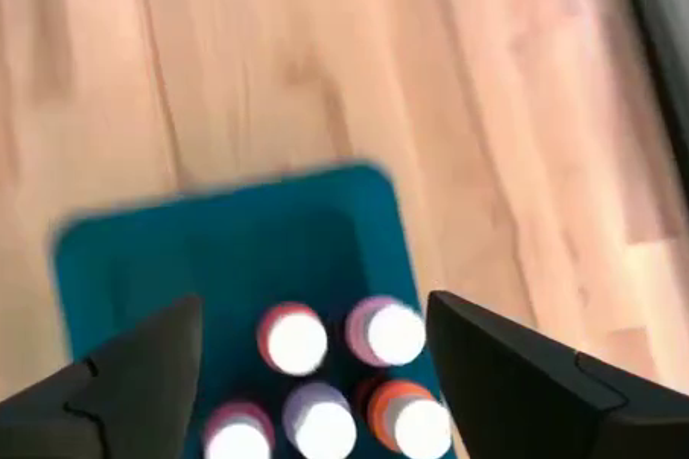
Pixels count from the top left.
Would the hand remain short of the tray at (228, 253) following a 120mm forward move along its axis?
yes
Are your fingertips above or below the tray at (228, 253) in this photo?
below
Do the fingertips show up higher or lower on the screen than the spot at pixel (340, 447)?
higher
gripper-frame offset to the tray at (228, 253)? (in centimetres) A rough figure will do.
4cm left / 7cm down / 20cm forward
